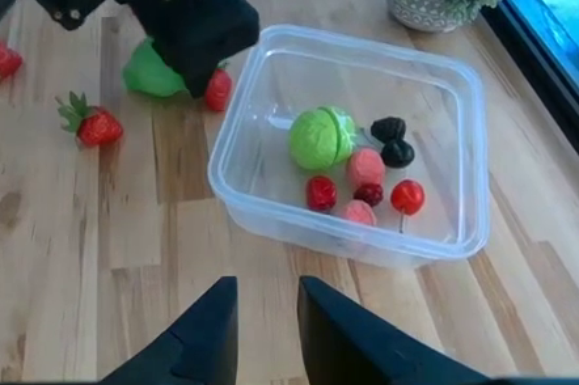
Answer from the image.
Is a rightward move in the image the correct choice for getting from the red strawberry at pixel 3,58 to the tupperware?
yes

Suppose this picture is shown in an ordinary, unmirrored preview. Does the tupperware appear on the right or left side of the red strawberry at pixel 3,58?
right

